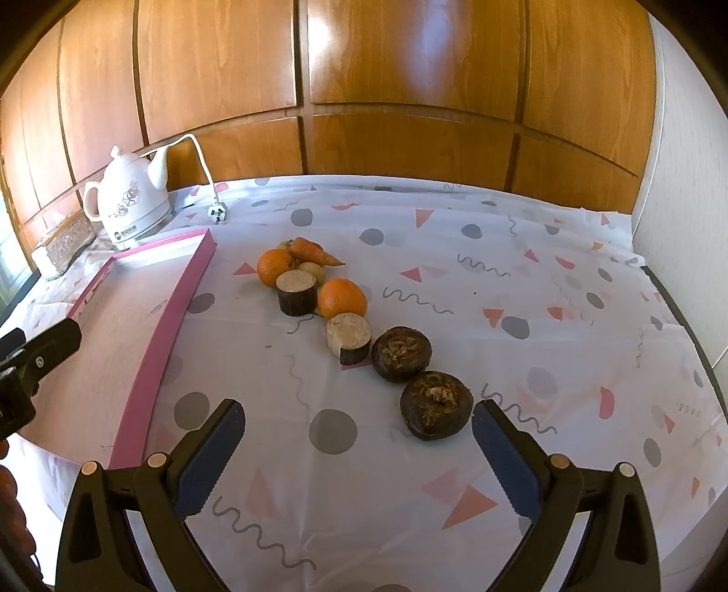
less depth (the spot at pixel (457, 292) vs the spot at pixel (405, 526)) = spot at pixel (405, 526)
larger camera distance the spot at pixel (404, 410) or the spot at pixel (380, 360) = spot at pixel (380, 360)
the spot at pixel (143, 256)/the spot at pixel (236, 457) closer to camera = spot at pixel (236, 457)
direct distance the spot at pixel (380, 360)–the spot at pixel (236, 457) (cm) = 11
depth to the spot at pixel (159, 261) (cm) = 31
